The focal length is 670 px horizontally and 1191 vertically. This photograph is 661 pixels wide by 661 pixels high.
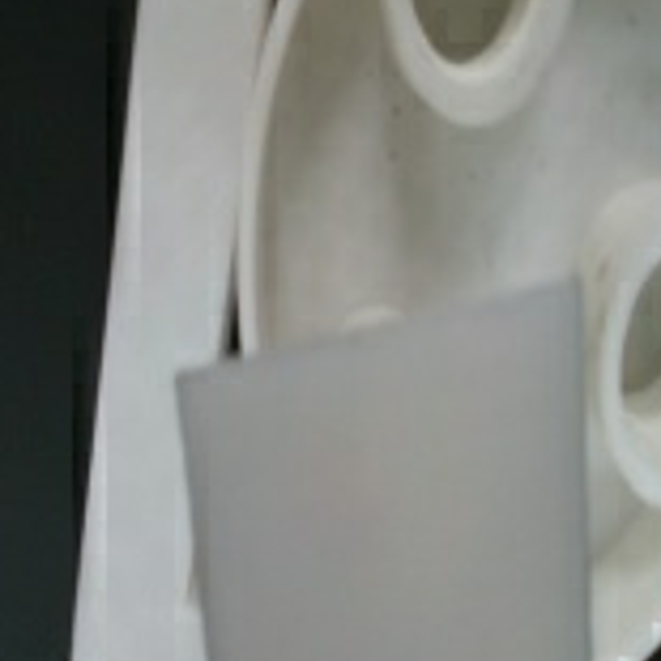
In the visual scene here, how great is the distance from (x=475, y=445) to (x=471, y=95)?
0.07 metres

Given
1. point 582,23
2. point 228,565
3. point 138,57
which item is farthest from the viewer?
point 582,23

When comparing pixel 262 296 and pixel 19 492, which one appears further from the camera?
pixel 19 492

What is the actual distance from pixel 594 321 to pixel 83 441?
0.366 ft

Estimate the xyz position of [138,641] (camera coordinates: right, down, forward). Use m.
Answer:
(-0.037, 0.034, 0.130)

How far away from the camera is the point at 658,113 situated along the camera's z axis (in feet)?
0.46

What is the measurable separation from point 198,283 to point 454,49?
0.191 ft

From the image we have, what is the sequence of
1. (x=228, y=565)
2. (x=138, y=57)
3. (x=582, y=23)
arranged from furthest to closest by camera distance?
(x=582, y=23), (x=138, y=57), (x=228, y=565)

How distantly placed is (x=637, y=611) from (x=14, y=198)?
13.9 cm

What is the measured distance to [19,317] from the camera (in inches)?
5.93

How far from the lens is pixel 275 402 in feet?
0.20

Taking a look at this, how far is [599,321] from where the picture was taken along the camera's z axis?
0.13 meters

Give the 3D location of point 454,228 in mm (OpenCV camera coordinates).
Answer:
(26, -12, 142)

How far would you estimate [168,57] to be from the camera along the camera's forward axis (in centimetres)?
11.6

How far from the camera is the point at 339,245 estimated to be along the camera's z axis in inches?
5.58

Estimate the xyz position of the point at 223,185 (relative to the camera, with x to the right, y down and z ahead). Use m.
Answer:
(-0.019, -0.014, 0.119)

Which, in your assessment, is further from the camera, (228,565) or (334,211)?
(334,211)

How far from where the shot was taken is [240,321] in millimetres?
124

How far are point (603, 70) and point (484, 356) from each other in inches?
3.75

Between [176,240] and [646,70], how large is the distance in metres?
0.10

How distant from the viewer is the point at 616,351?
125mm

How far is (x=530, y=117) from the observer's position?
0.14 metres
